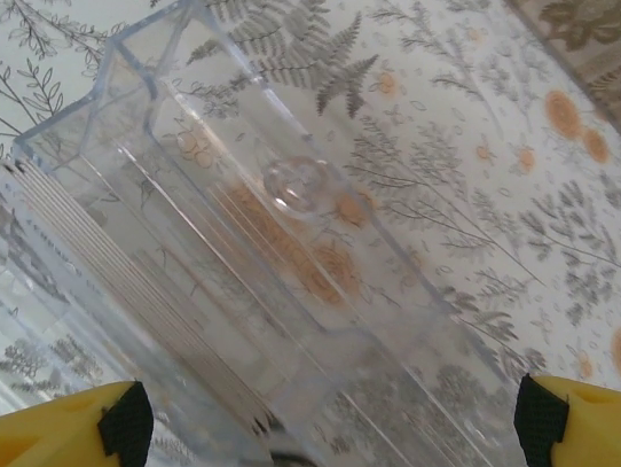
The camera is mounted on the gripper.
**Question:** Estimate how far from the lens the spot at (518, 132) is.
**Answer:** 30.3 centimeters

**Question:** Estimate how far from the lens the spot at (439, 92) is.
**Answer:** 27.7 centimeters

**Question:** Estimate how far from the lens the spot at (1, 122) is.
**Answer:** 17.0 centimeters

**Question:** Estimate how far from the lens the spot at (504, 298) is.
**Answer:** 26.3 centimeters

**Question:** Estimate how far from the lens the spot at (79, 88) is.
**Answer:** 18.5 centimeters

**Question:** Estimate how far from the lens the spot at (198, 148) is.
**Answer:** 20.1 centimeters

